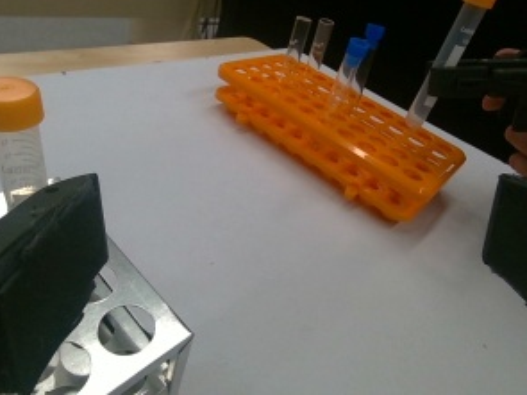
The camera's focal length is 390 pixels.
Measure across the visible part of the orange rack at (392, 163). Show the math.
Physical span ≈ 23.8 cm
Edge pixels: (220, 69), (436, 191)
Apparent span = √((436 - 220)² + (191 - 69)²) = 248 px
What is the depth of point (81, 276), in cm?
7.9
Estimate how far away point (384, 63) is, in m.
1.19
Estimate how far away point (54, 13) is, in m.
1.47
